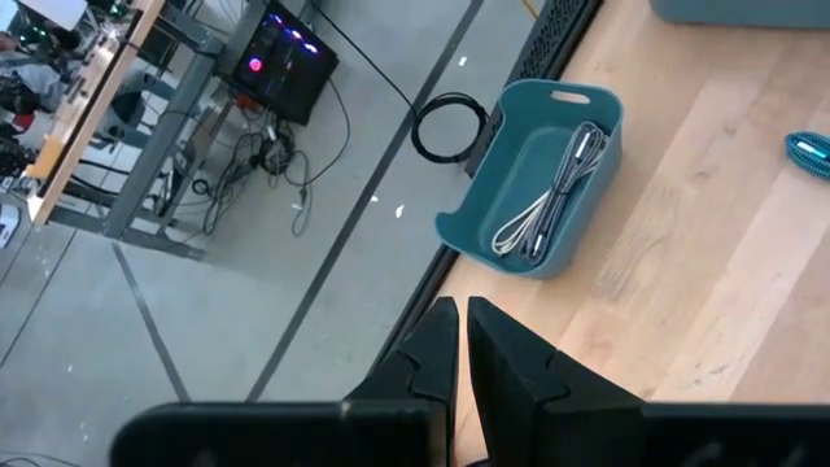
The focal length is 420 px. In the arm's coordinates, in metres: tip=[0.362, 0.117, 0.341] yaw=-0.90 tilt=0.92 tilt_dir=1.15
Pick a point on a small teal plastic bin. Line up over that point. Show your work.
Small teal plastic bin: at (542, 112)
Spot straight below the gripper: (630, 395)
Gap right in the image ≈ -0.027 m
Gap up in the image ≈ 0.309 m
Image right, in the arm's axes = (cos(yaw), sin(yaw)) = (cos(-0.90), sin(-0.90)) = (0.622, -0.783)
Image up, in the arm's axes = (-sin(yaw), cos(yaw)) = (0.783, 0.622)
Move = gap right * image right + gap up * image up = -0.027 * (0.622, -0.783) + 0.309 * (0.783, 0.622) = (0.225, 0.213) m
Target = tip + move = (0.362, 0.117) + (0.225, 0.213) = (0.587, 0.330) m
Length of the move = sqrt(0.225^2 + 0.213^2) = 0.310 m
Lined up before moving (within 0.02 m)? 0.310 >= 0.02, so no
